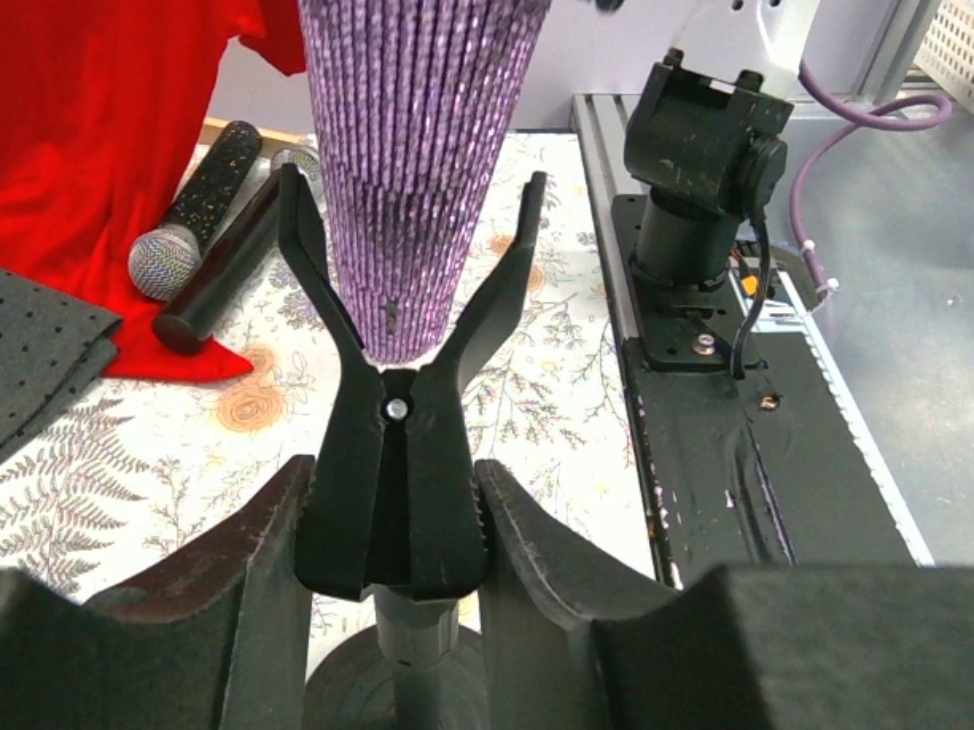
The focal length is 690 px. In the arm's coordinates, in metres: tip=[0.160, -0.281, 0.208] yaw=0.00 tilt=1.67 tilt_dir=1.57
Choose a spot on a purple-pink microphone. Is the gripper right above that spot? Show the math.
Purple-pink microphone: at (419, 53)
Where the gripper would land: (400, 463)
Offset right in the picture: about 0.008 m
Offset up in the picture: about 0.017 m
Picture right, in the arm's axes = (cos(yaw), sin(yaw)) = (cos(0.00), sin(0.00)) = (1.000, 0.000)
Picture up, in the arm's axes = (-sin(yaw), cos(yaw)) = (0.000, 1.000)
Move = offset right * picture right + offset up * picture up = 0.008 * (1.000, 0.000) + 0.017 * (0.000, 1.000) = (0.008, 0.017) m
New position = tip + move = (0.160, -0.281) + (0.008, 0.017) = (0.168, -0.264) m
Length of the move = sqrt(0.008^2 + 0.017^2) = 0.019 m
Lined up (within 0.02 m)? 0.019 < 0.02, so yes
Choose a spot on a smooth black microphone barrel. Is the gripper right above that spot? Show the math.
Smooth black microphone barrel: at (190, 315)
Where the gripper would land: (400, 463)
Offset right in the picture: about -0.153 m
Offset up in the picture: about 0.253 m
Picture right, in the arm's axes = (cos(yaw), sin(yaw)) = (cos(0.00), sin(0.00)) = (1.000, 0.000)
Picture up, in the arm's axes = (-sin(yaw), cos(yaw)) = (0.000, 1.000)
Move = offset right * picture right + offset up * picture up = -0.153 * (1.000, 0.000) + 0.253 * (0.000, 1.000) = (-0.153, 0.253) m
New position = tip + move = (0.160, -0.281) + (-0.153, 0.253) = (0.007, -0.028) m
Length of the move = sqrt((-0.153)^2 + 0.253^2) = 0.296 m
Lined up (within 0.02 m)? 0.296 >= 0.02, so no
